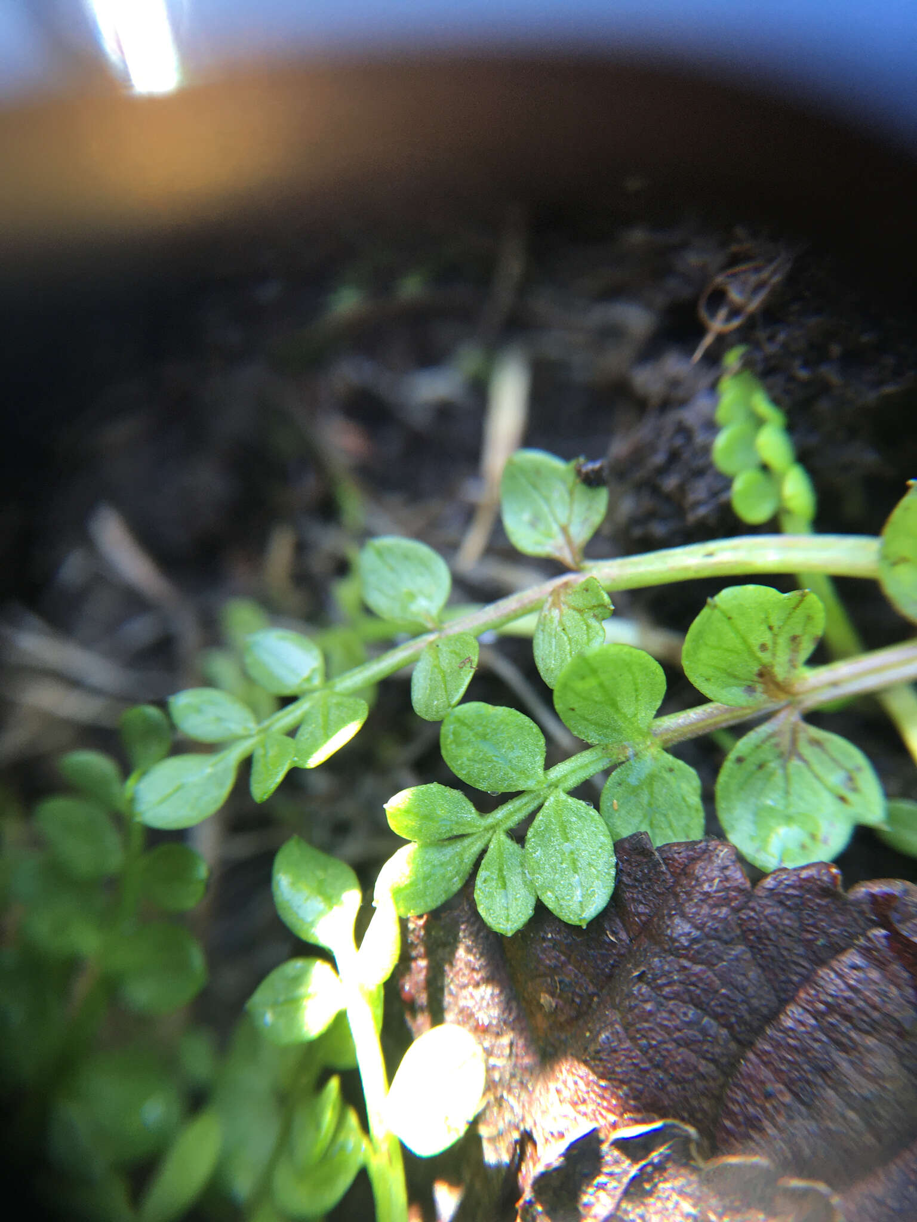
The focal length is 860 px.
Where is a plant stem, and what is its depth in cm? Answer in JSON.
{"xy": [615, 578], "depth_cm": 3.9}
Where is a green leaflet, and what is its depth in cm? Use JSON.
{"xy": [795, 793], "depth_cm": 3.4}
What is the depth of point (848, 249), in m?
0.039
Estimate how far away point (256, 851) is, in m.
0.053
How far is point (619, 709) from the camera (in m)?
0.033
